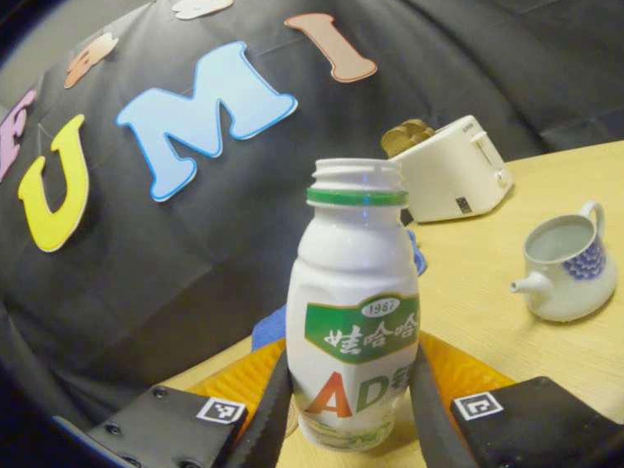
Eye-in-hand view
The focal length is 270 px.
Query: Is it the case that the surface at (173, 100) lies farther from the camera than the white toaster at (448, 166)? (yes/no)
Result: Yes
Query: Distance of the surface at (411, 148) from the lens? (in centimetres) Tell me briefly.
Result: The camera sees the surface at (411, 148) at a depth of 48.6 cm.
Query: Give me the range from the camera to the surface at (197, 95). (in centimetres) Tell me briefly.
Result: From where the picture was taken, the surface at (197, 95) is about 50.8 cm away.
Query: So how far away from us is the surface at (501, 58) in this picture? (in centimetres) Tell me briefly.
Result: The z-distance from the camera to the surface at (501, 58) is 43.6 cm.
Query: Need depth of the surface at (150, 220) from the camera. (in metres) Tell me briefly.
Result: From the viewpoint of this photo, the surface at (150, 220) is 0.536 m away.
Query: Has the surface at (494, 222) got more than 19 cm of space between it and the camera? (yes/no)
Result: Yes
